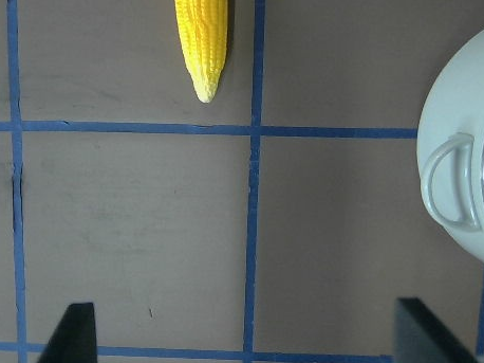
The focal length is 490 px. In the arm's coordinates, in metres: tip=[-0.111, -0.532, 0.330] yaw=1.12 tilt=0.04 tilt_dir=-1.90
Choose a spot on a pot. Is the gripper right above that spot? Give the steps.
Pot: at (459, 98)
Where the gripper would land: (229, 157)
Gap right in the picture ~ 0.184 m
Gap up in the picture ~ 0.059 m
Picture right, in the arm's axes = (cos(yaw), sin(yaw)) = (cos(1.12), sin(1.12)) = (0.436, 0.900)
Picture up, in the arm's axes = (-sin(yaw), cos(yaw)) = (-0.900, 0.436)
Move = gap right * picture right + gap up * picture up = 0.184 * (0.436, 0.900) + 0.059 * (-0.900, 0.436) = (0.027, 0.191) m
New position = tip + move = (-0.111, -0.532) + (0.027, 0.191) = (-0.084, -0.341) m
Distance to move = sqrt(0.027**2 + 0.191**2) = 0.193 m
Lined up (within 0.02 m)? 0.193 >= 0.02, so no
